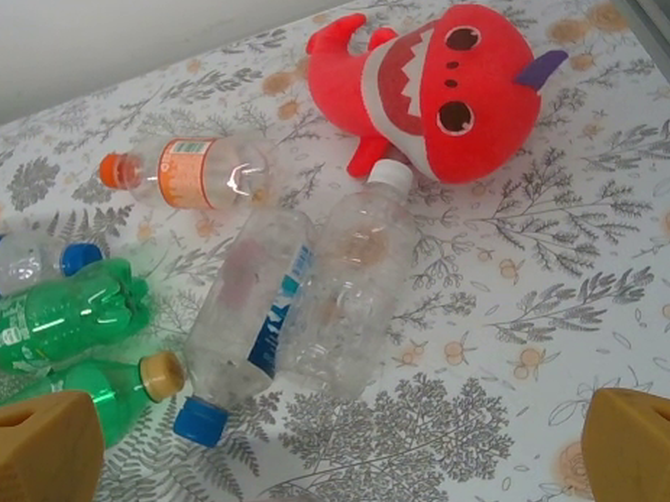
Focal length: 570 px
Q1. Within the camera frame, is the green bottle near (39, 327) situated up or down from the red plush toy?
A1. Down.

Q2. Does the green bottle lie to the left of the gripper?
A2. Yes.

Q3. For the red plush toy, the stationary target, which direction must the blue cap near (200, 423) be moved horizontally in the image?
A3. Right.

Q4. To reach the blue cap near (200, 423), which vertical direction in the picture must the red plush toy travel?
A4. Down.

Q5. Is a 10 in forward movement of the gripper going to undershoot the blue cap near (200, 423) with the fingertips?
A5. No.

